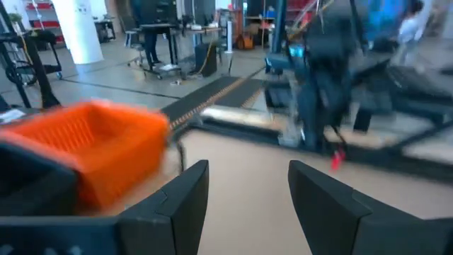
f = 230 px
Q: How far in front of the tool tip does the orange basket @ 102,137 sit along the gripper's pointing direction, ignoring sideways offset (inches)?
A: 8.4 in.
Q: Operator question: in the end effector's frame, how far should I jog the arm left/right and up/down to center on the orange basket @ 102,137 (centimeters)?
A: Left 19.5 cm / down 7.0 cm.
